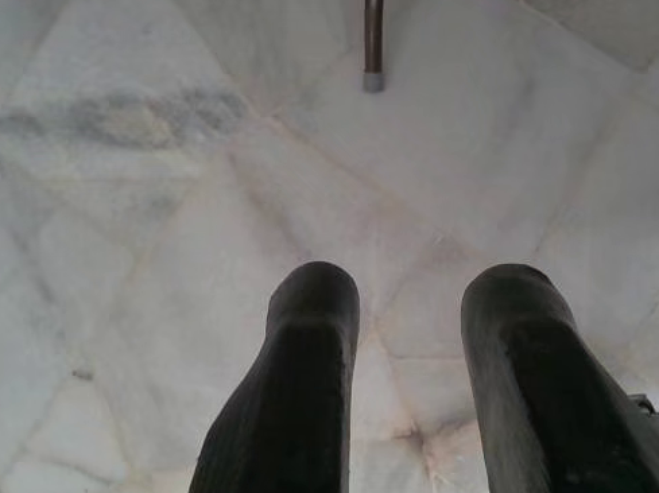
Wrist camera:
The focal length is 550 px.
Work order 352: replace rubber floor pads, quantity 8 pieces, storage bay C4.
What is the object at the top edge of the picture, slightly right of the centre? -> A thin rod with a capped end
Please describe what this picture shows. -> The picture shows two dark gripper fingers extending over a pale, veined stone floor, with the end of a thin brown rod visible at the top.
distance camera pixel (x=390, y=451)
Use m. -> 0.628
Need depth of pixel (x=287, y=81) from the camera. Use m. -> 0.684
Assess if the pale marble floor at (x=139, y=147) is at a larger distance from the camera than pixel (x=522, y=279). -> yep
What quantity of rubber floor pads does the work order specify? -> The work order specifies 8 pieces.
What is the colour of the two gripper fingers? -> Black
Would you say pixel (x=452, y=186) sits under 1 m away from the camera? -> yep
